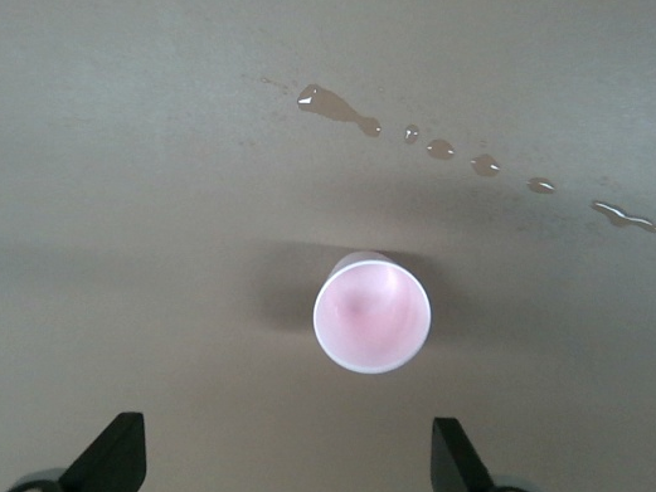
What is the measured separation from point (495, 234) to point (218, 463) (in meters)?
0.317

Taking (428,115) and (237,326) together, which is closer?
(428,115)

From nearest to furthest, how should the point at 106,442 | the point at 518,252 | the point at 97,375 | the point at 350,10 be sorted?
the point at 106,442 < the point at 350,10 < the point at 518,252 < the point at 97,375

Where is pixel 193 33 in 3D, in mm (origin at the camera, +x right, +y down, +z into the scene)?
(-101, -159, 366)

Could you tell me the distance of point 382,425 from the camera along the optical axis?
429mm

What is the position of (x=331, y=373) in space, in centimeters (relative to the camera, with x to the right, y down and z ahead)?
(0.3, 11.0, 42.0)

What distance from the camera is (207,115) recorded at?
1.240 ft

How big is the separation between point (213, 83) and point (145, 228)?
0.128m

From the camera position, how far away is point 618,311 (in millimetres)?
405

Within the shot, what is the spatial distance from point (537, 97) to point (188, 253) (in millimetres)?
299

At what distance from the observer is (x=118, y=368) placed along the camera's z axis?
0.420 m

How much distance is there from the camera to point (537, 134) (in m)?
0.377

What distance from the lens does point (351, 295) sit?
0.403 m

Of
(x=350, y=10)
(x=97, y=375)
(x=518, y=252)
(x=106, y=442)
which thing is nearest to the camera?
(x=106, y=442)

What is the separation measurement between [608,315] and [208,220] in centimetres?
33.9

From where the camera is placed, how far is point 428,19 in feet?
1.189

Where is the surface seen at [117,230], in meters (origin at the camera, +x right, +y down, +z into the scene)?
(-0.172, -0.012, 0.396)

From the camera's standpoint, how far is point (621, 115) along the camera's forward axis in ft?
1.227

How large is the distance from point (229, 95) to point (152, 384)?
10.04 inches

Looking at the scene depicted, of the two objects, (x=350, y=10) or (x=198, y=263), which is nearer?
(x=350, y=10)

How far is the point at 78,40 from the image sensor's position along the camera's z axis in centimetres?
36.8

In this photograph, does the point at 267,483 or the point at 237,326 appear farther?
the point at 267,483

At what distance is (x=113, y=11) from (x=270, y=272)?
230 millimetres
